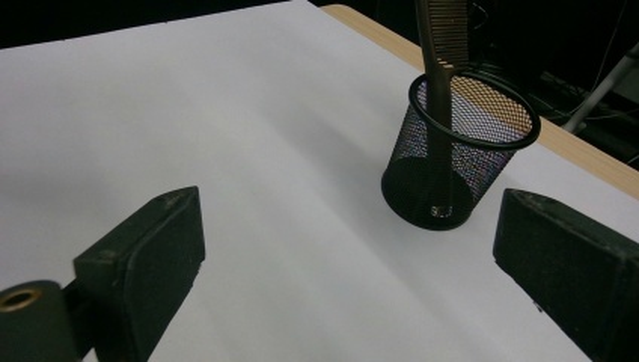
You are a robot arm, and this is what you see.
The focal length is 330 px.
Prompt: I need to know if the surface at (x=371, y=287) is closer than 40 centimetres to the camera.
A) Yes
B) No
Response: A) Yes

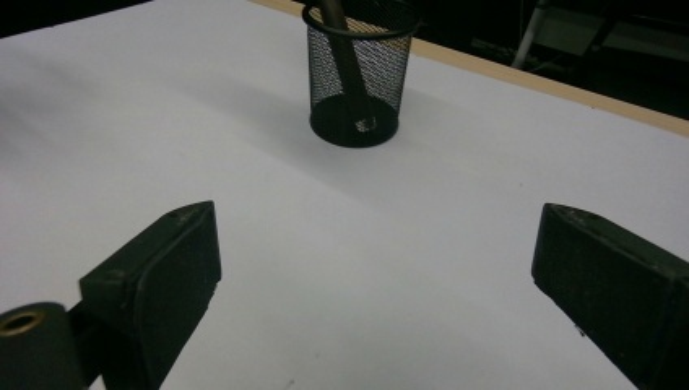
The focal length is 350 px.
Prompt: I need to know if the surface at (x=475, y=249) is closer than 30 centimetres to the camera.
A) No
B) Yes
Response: B) Yes

